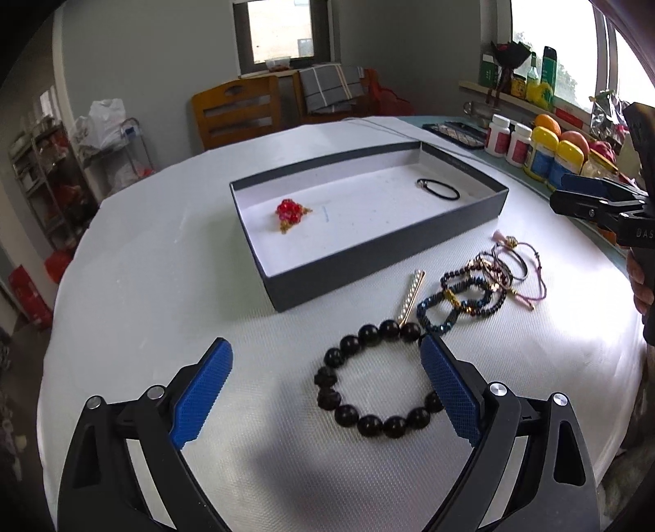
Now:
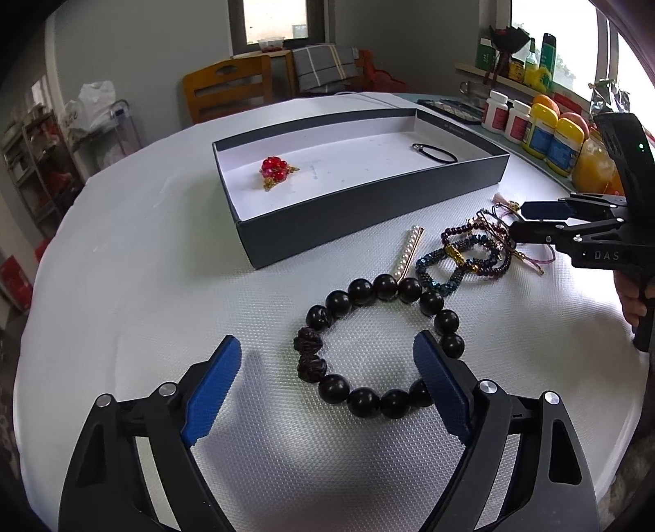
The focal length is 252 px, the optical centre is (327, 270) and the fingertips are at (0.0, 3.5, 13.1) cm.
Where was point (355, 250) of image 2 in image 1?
[364, 295]
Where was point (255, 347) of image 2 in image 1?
[281, 382]
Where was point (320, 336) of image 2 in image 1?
[335, 373]
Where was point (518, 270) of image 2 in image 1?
[509, 309]
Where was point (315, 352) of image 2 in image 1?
[331, 386]
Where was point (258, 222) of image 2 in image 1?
[282, 277]
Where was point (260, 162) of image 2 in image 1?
[274, 202]
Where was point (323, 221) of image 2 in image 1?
[336, 272]
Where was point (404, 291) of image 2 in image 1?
[405, 334]
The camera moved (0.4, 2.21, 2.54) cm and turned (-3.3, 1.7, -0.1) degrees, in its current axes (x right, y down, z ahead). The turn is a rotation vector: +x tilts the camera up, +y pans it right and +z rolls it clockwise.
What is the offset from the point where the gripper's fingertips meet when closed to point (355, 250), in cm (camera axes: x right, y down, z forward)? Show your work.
Same point in image 1: (364, 295)
Lens distortion: small
Corrected for the turn = (364, 295) rotated by (3.3, -1.7, 0.1) degrees = (356, 280)
Parallax in y = 280 - 250 = 30 px
Pixels from centre = 280 - 270 = 10 px
Depth = (focal length × move down - pixels from centre × move ahead) / parallax = (252 × 2.21 - 10 × 2.54) / 30 = (556.92 - 25.4) / 30 = 531.52 / 30 = 17.7 cm
Right of the camera = (x - centre x) × depth / focal length = (355 - 327) × 17.7 / 252 = 2.0 cm
Down from the camera = (y - centre y) × depth / focal length = (250 - 270) × 17.7 / 252 = -1.4 cm
Offset = (right, down, depth) - fingertips = (2.0, -1.4, 17.7) - (0.0, 3.5, 13.1) = (2.0, -4.9, 4.6) cm
Between the fingers? no
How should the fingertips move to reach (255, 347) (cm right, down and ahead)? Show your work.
Same point in image 1: (281, 382)
Lens distortion: small
Corrected for the turn = (281, 382) rotated by (3.3, -1.7, 0.1) degrees = (274, 366)
Parallax in x = 274 - 255 = 19 px
Pixels from centre = 274 - 327 = -53 px
Depth = (focal length × move right - pixels from centre × move ahead) / parallax = (252 × 0.4 - (-53) × 2.54) / 19 = (100.8 - (-134.62)) / 19 = 235.42 / 19 = 12.4 cm
Right of the camera ≈ -3.8 cm
Down from the camera ≈ 4.0 cm
Offset = (right, down, depth) - fingertips = (-3.8, 4.0, 12.4) - (0.0, 3.5, 13.1) = (-3.8, 0.5, -0.7) cm
Between the fingers? maybe
